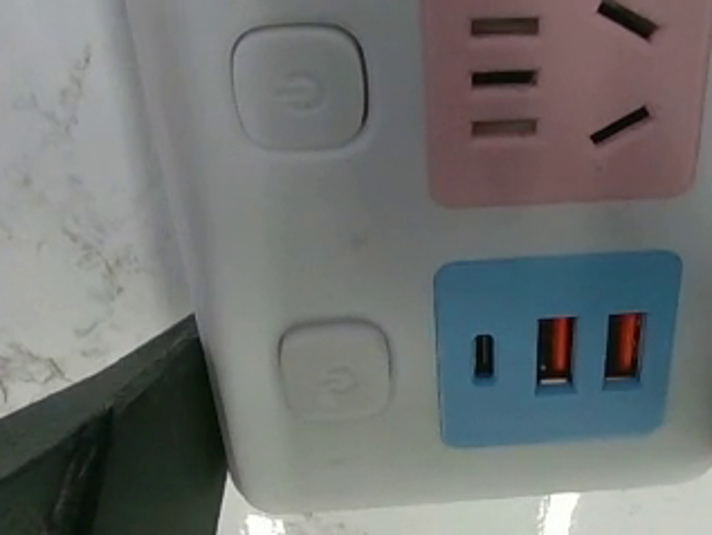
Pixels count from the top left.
Give me the depth of point (263, 482). I need it in centimeters.
~9.5 cm

Give me the range from the camera to point (373, 171). I need it in centimeters.
~10.8 cm

Could you check if point (210, 470) is closer to the camera than 20 cm?
Yes

Let me check the distance from point (210, 470) to point (499, 455). I need it in centimeters.
~6.1 cm

What's the distance to point (77, 171) from the camera position in centimeters?
~14.5 cm

Quick one: depth of point (403, 225) in centimeters?
~11.2 cm

How far off is point (499, 455) from whoever took this picture in centimeters?
~13.3 cm

